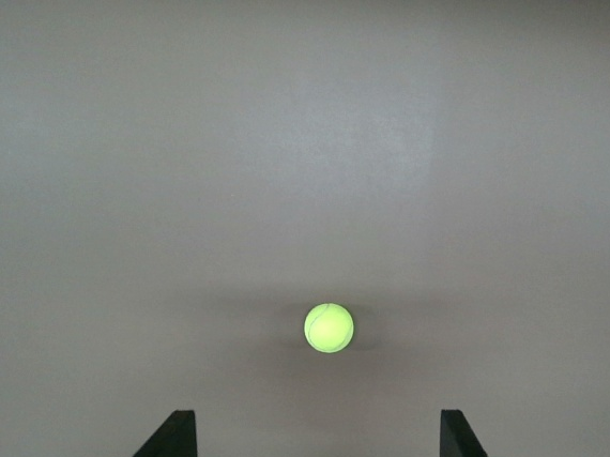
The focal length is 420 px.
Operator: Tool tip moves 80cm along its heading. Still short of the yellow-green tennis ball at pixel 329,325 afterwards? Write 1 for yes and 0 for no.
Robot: 0
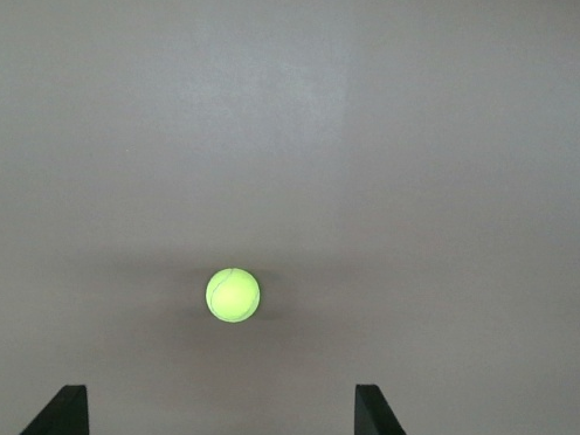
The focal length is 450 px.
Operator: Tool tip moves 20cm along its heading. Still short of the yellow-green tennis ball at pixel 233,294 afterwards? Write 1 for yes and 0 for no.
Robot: 1
